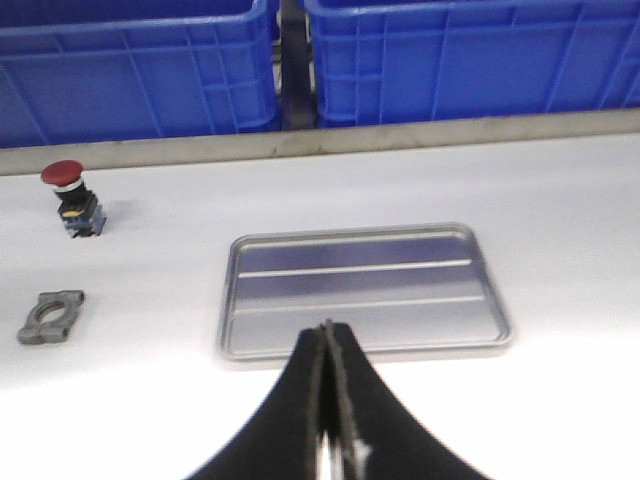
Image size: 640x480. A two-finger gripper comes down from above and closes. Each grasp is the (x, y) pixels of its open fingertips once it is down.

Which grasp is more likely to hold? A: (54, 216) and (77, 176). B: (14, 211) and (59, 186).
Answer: A

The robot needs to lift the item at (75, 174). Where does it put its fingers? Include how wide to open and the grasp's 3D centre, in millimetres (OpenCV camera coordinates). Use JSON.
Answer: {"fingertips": [[41, 206], [102, 185]], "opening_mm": 59, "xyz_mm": [-245, -33, 496]}

